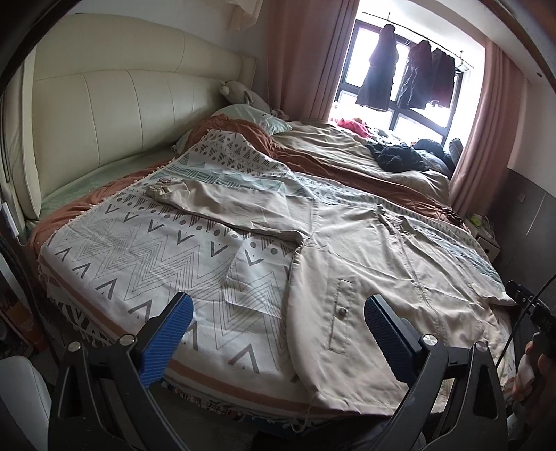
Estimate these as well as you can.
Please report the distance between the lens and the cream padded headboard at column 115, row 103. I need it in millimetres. 465
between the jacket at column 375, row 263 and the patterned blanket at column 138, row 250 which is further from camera jacket
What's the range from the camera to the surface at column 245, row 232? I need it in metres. 0.47
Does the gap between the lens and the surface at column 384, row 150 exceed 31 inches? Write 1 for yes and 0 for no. 1
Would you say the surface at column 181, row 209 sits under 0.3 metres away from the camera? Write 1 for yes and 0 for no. 0
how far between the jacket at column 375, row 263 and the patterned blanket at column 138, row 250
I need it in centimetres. 54
